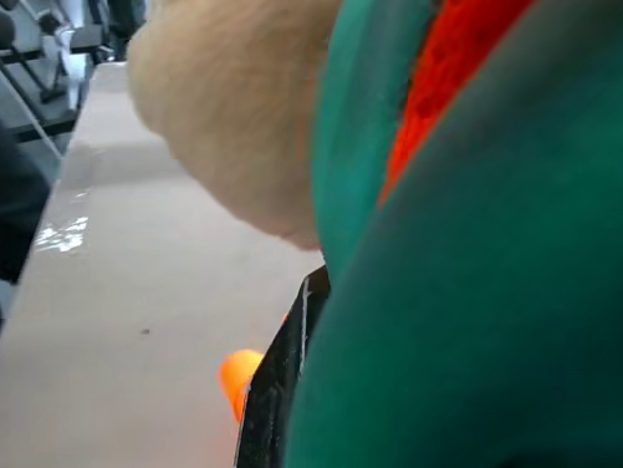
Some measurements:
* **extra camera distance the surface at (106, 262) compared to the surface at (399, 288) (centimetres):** 27.6
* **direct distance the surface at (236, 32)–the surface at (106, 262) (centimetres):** 29.2
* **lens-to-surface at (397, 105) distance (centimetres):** 6.7
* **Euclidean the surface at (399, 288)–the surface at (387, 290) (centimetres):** 0.2
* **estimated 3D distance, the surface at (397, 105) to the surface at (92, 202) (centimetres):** 37.2
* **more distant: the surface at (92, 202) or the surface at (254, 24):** surface at (92, 202)
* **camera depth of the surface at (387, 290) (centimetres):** 6.3
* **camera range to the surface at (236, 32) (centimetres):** 8.2
